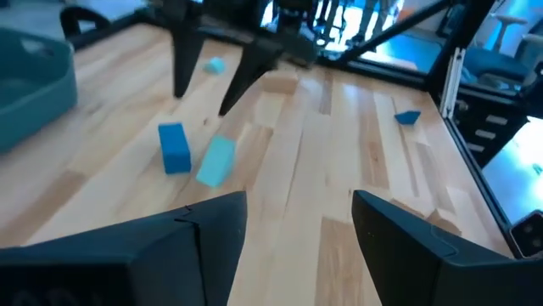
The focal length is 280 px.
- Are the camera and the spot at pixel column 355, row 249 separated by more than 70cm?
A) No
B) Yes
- A
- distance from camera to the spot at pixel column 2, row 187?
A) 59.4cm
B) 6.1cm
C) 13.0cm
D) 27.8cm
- D
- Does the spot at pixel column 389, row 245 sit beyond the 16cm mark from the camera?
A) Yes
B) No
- B
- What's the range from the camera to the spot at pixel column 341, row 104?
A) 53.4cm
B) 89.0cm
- A
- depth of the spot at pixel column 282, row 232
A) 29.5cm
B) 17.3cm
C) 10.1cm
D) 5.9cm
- A
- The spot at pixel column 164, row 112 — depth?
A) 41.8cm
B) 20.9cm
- A
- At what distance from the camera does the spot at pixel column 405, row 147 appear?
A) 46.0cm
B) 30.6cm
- A
